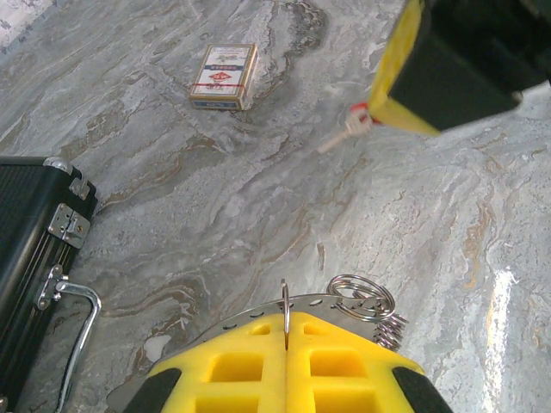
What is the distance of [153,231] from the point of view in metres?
0.310

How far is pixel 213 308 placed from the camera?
27.0 centimetres

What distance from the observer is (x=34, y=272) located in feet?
0.825

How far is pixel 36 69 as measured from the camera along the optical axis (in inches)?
17.59

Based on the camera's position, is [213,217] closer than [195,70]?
Yes

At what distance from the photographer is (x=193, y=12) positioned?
0.466 meters

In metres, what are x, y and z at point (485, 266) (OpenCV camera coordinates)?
(0.161, 0.046, 0.261)

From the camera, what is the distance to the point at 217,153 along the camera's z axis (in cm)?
34.3

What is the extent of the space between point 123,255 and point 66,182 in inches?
3.06

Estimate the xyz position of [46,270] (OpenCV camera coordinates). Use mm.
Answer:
(-184, 50, 263)

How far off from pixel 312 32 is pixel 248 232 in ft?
0.906

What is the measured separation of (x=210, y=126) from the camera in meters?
0.362

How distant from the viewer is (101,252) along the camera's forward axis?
0.306 metres

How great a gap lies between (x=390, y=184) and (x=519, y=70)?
0.171 meters

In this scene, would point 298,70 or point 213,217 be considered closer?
point 213,217

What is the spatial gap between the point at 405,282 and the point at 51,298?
0.918ft

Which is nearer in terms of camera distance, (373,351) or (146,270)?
(373,351)
